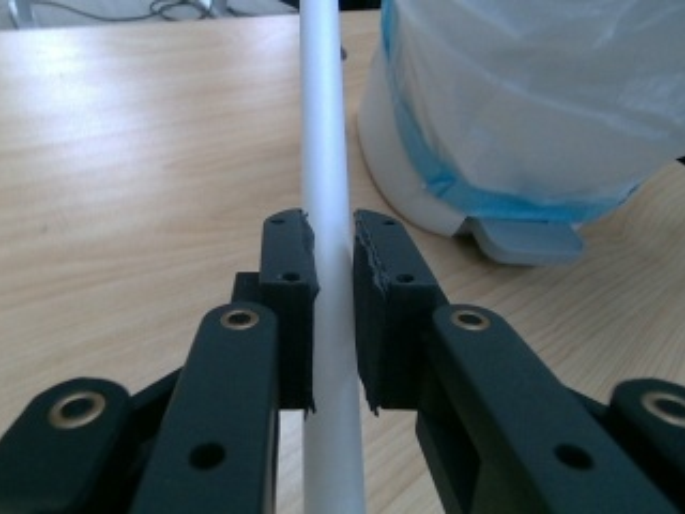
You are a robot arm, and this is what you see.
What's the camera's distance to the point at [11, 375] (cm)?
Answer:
~18.6 centimetres
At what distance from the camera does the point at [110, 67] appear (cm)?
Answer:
~36.1 centimetres
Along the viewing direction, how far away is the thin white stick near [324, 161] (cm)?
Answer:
~11.3 centimetres
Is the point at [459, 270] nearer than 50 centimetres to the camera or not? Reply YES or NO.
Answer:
YES
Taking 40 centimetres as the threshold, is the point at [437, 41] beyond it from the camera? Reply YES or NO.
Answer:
NO
